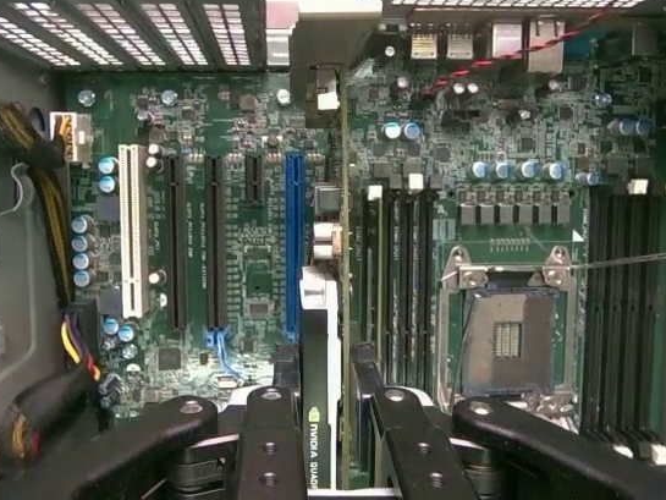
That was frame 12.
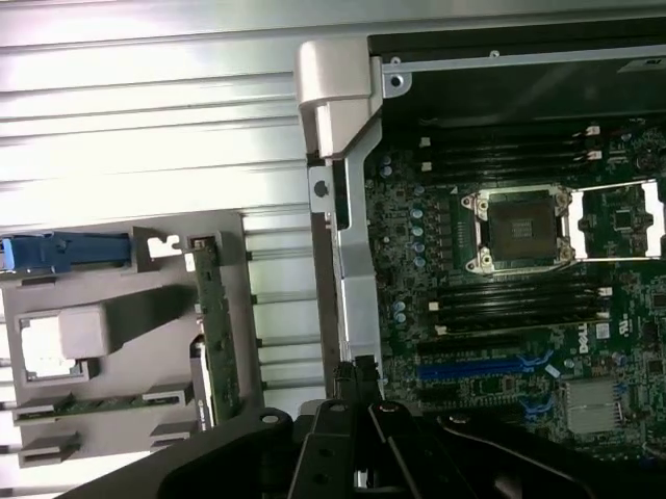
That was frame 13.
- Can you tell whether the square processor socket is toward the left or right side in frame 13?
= right
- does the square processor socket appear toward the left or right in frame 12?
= right
